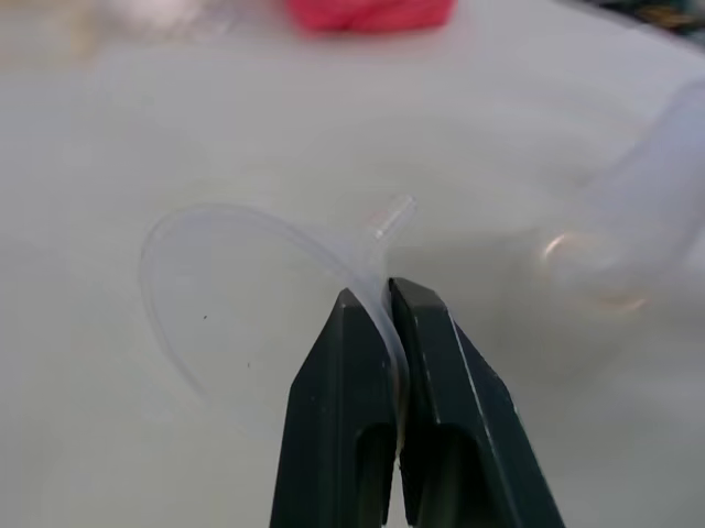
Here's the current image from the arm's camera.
How far is pixel (x=372, y=311) from me, looking through this camera in millimeters?

Around 74 mm.

How far is pixel (x=386, y=474) to pixel (x=401, y=432) in millimeters?

6 mm or so.

Please give distance of pixel (x=465, y=367) from pixel (x=351, y=306). Answer in millimeters.

It comes to 21 mm.

Range to pixel (x=421, y=334) in millimeters?

About 68 mm from the camera.

38 mm: is pixel (x=386, y=474) farther than that from the camera? Yes or no?

yes

So how far away from us is pixel (x=465, y=367) in this picture in millimeters?

Somewhere near 64 mm.

